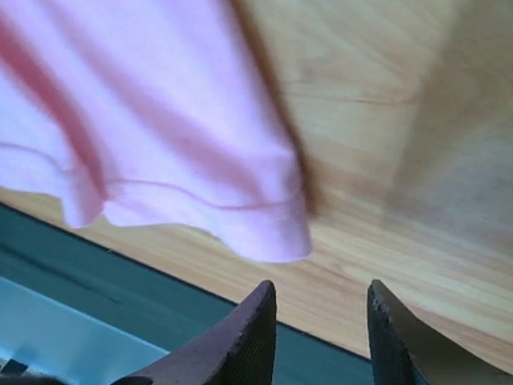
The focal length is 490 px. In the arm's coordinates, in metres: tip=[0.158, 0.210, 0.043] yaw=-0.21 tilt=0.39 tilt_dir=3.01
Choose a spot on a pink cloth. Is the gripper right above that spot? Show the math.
Pink cloth: at (95, 82)
Where the gripper would land: (354, 221)
Offset right in the picture: about -0.089 m
Offset up in the picture: about 0.036 m
Picture right, in the arm's axes = (cos(yaw), sin(yaw)) = (cos(-0.21), sin(-0.21)) = (0.978, -0.208)
Picture up, in the arm's axes = (-sin(yaw), cos(yaw)) = (0.208, 0.978)
Move = offset right * picture right + offset up * picture up = -0.089 * (0.978, -0.208) + 0.036 * (0.208, 0.978) = (-0.080, 0.054) m
Goal = tip + move = (0.158, 0.210) + (-0.080, 0.054) = (0.078, 0.264) m
Length of the move = sqrt((-0.080)^2 + 0.054^2) = 0.097 m
Lined up (within 0.02 m)? 0.097 >= 0.02, so no
